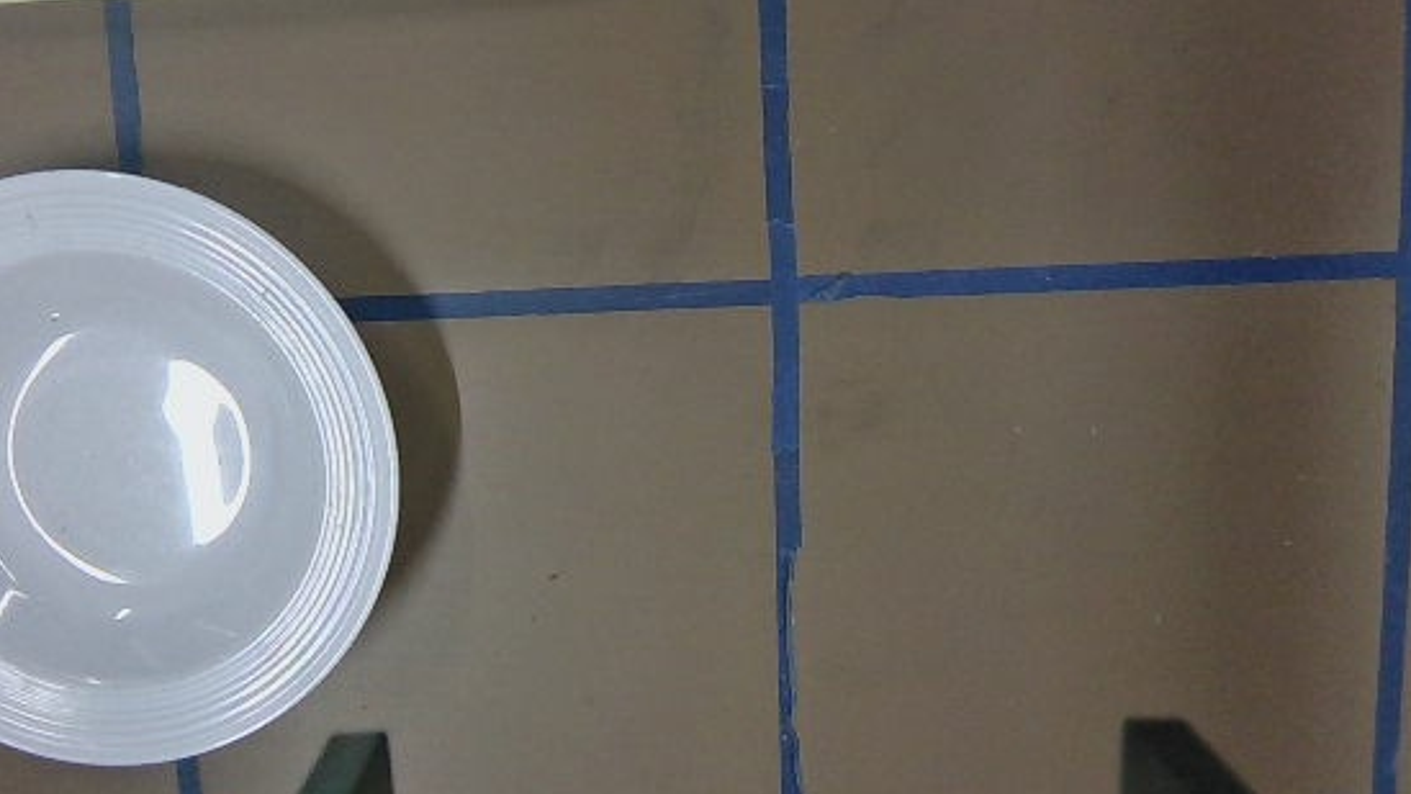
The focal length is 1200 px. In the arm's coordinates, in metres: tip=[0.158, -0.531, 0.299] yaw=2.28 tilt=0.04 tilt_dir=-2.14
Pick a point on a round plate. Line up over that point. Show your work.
Round plate: pixel (116, 456)
Spot straight below the gripper: (704, 416)
Gap right in the image ≈ -0.228 m
Gap up in the image ≈ -0.010 m
Image right, in the arm's axes = (cos(yaw), sin(yaw)) = (cos(2.28), sin(2.28)) = (-0.651, 0.759)
Image up, in the arm's axes = (-sin(yaw), cos(yaw)) = (-0.759, -0.651)
Move = gap right * image right + gap up * image up = -0.228 * (-0.651, 0.759) + (-0.010) * (-0.759, -0.651) = (0.156, -0.167) m
New position = tip + move = (0.158, -0.531) + (0.156, -0.167) = (0.314, -0.698) m
Distance to move = sqrt(0.156^2 + (-0.167)^2) = 0.229 m
Lined up already (within 0.02 m)? 0.229 >= 0.02, so no
